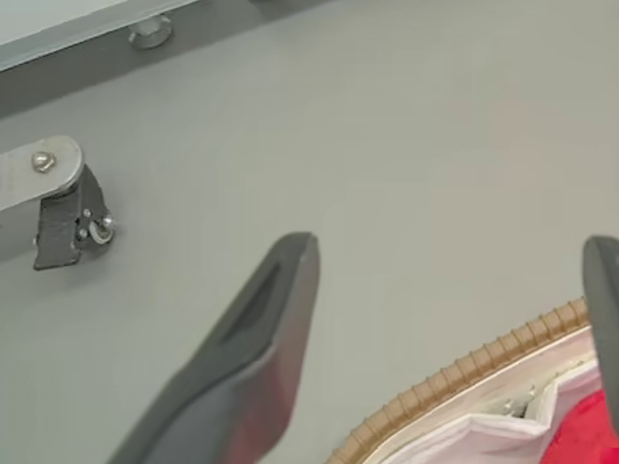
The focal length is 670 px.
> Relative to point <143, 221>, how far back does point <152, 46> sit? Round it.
approx. 9 cm
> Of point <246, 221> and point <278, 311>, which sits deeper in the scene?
point <246, 221>
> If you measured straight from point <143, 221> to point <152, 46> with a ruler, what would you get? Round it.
approx. 18 cm
